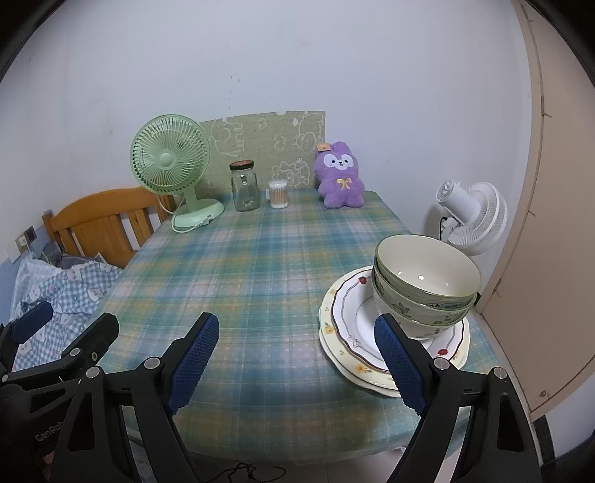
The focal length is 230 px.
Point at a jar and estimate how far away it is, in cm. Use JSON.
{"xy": [244, 185], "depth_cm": 59.7}
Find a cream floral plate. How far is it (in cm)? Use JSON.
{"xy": [348, 314], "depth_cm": 27.4}
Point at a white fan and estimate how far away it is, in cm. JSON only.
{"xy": [478, 208], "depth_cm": 58.8}
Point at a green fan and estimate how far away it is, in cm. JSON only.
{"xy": [170, 148], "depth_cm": 43.3}
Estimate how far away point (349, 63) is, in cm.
51.8
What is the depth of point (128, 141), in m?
0.599
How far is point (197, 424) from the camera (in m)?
0.189
